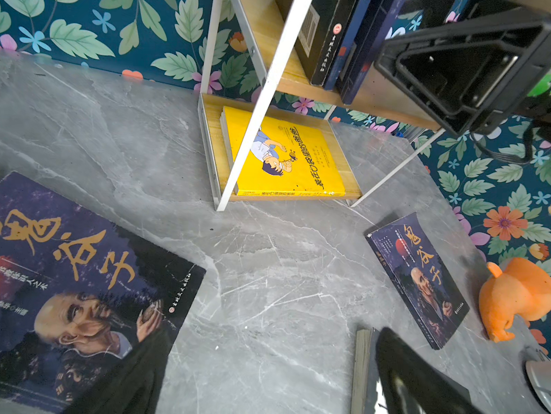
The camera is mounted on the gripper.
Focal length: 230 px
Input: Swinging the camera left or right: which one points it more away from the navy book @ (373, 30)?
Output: Left.
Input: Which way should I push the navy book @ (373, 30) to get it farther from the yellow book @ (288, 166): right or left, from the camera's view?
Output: Right.
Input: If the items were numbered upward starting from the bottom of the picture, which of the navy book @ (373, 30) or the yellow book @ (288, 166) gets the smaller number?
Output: The yellow book.
